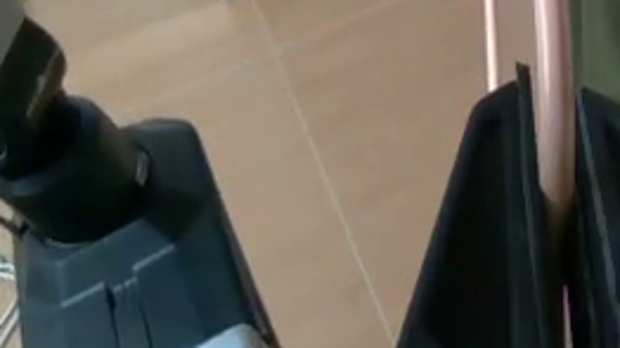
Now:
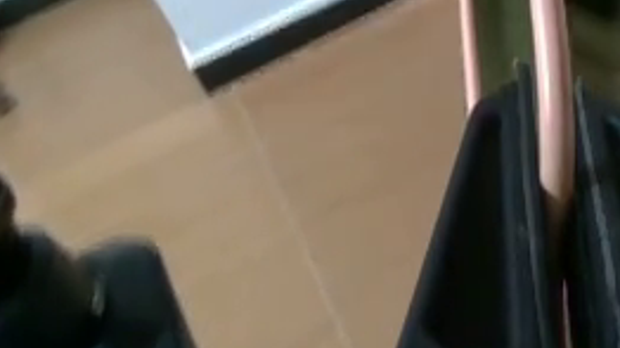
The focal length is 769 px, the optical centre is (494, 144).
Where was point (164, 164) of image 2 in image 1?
[178, 62]
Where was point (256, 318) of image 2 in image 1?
[265, 219]
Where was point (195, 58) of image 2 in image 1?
out of view
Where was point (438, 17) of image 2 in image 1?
out of view
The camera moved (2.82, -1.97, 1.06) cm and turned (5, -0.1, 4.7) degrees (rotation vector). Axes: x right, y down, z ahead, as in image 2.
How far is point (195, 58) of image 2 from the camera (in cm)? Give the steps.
Match in image 1: out of view, so can't triangulate
Estimated depth ≈ 179.8 cm
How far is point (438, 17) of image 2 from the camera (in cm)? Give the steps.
Match in image 1: out of view, so can't triangulate
Estimated depth ≈ 178.9 cm
